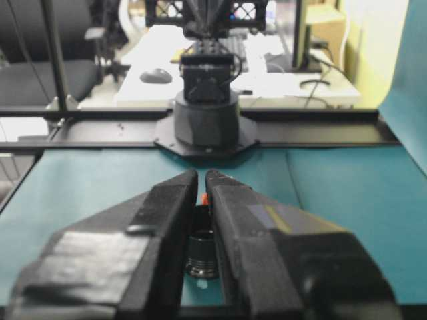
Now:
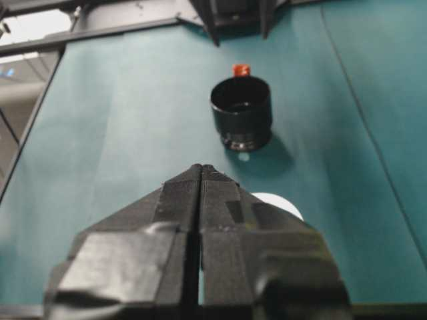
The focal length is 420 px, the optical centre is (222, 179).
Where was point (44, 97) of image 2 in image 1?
[11, 197]
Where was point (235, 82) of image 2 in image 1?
[202, 210]
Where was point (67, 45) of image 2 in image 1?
[45, 151]
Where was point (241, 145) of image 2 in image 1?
[201, 271]
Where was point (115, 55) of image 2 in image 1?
[90, 167]
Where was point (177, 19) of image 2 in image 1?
[154, 143]
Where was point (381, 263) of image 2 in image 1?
out of view
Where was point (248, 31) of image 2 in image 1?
[219, 164]
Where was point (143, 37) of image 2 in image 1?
[120, 154]
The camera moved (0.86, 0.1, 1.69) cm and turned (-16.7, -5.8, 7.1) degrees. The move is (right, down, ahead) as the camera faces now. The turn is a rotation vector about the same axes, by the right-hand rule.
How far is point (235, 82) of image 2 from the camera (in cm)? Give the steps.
Same point in image 1: (202, 210)
Lens distortion: small
Corrected for the turn = (202, 210) rotated by (16.7, 5.8, -7.1) degrees = (241, 86)
Shift in x = 241 − 235 = 6 px, too small to triangulate
Depth by eye ≈ 50.9 cm
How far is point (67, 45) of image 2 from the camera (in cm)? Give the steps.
Same point in image 1: (45, 151)
Lens distortion: small
Corrected for the turn = (45, 151) rotated by (16.7, 5.8, -7.1) degrees = (75, 46)
Shift in x = 75 − 67 = 8 px, too small to triangulate
Depth by eye ≈ 78.2 cm
